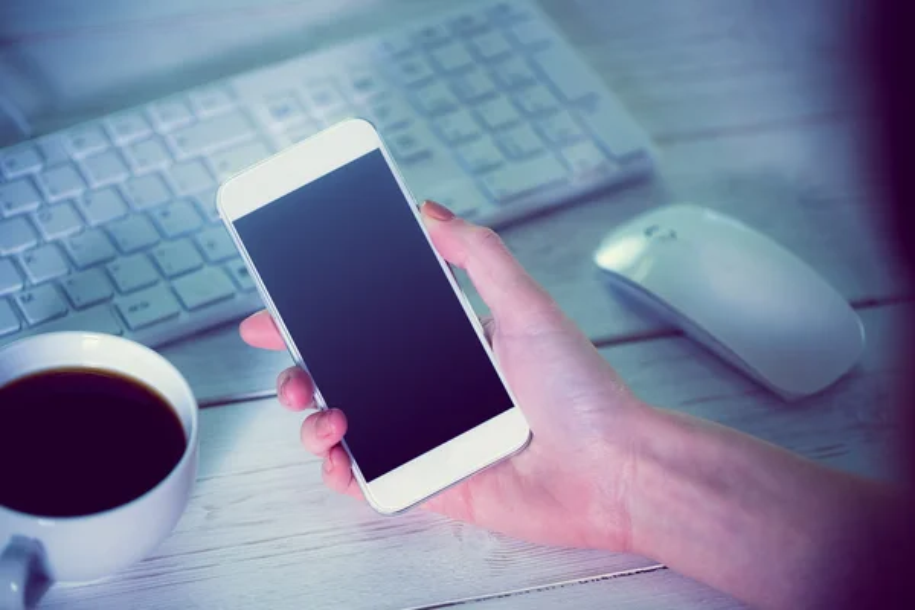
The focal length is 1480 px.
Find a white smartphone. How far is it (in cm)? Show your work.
Position in the image: (372, 314)
Opposite edges: (287, 150), (461, 479)
Size in the image = sqrt((461 - 287)^2 + (479 - 150)^2) = 372 px
Physical size ≈ 13.0 cm
Distance from the camera = focal length * physical size / size in the image = 1480 * 13.0 / 372 = 51.7 cm
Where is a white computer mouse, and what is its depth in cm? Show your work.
Position in the image: (735, 296)
Opposite edges: (616, 229), (851, 363)
Size in the image = sqrt((851 - 616)^2 + (363 - 229)^2) = 271 px
Physical size ≈ 10.2 cm
Distance from the camera = focal length * physical size / size in the image = 1480 * 10.2 / 271 = 55.7 cm
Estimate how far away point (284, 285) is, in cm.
50.8
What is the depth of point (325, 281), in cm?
51.2
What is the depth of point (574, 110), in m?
0.60
